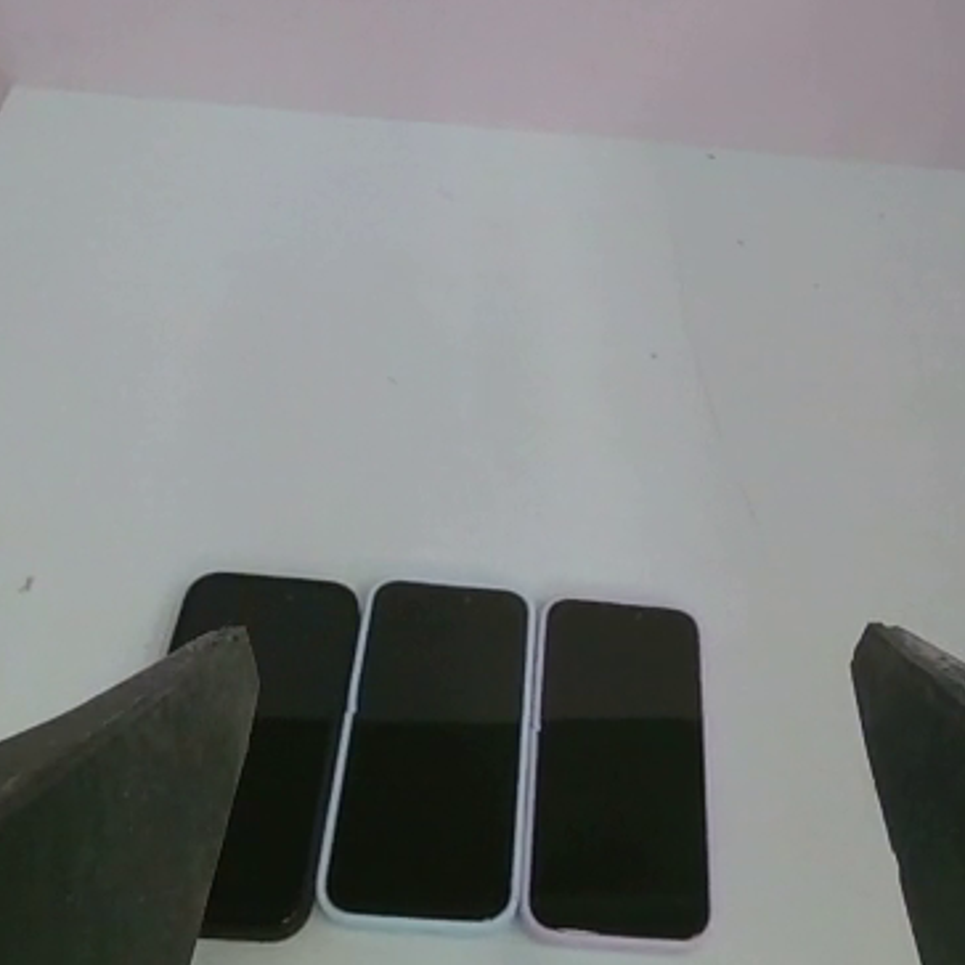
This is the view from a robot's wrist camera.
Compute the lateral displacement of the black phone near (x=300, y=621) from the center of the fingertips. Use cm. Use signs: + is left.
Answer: 11.2
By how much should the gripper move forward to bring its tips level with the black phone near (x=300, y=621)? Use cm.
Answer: 16.7
